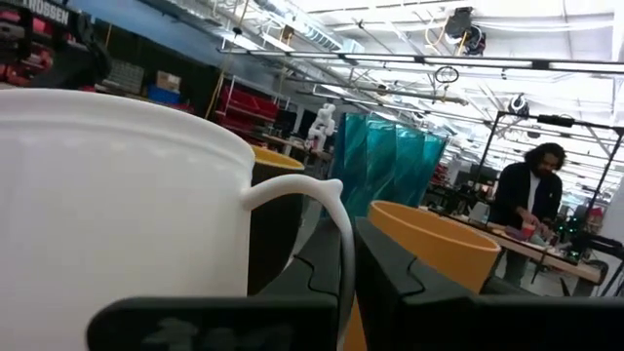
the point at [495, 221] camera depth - 255.6 cm
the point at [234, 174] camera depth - 9.5 cm
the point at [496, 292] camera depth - 202.4 cm
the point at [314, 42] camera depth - 491.5 cm
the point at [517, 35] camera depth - 378.0 cm
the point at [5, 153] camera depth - 6.9 cm
